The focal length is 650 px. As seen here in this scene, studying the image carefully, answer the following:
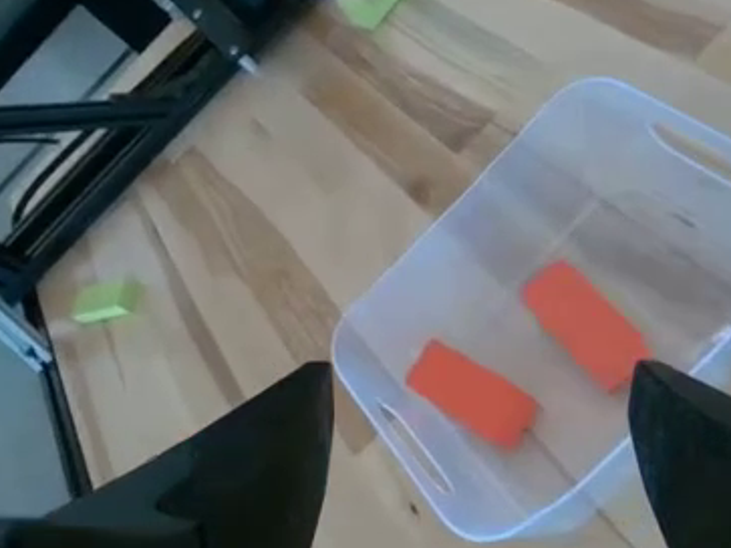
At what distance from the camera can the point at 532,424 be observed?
0.338m

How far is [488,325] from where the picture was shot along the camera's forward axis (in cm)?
38.0

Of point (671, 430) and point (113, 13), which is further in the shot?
point (113, 13)

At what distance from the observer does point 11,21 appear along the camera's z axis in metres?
0.920

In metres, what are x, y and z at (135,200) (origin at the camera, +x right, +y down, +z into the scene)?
(-0.220, -0.071, 0.652)

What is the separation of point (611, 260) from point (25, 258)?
1.882 ft

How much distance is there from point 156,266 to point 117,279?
4.9cm

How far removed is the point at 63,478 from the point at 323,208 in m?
0.293

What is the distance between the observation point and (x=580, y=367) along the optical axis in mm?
338

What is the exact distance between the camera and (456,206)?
0.325 m

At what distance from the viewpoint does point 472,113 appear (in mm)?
459

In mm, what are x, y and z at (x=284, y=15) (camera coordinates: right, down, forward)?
(-76, -248, 635)

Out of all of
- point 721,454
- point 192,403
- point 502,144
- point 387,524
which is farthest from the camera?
point 192,403

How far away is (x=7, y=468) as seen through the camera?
0.574 meters

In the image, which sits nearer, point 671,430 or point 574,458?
point 671,430

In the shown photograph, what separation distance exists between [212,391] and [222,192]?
18.5cm

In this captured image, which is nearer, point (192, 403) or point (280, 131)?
point (192, 403)

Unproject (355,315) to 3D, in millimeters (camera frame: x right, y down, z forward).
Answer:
(-4, 21, 333)

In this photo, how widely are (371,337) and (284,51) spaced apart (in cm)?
37.5

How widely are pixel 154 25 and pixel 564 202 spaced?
83.5 cm

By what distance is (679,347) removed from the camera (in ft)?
1.028

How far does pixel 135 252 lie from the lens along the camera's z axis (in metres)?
0.612

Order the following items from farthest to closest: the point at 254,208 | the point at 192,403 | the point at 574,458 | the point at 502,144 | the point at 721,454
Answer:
the point at 254,208 > the point at 192,403 > the point at 502,144 > the point at 574,458 > the point at 721,454
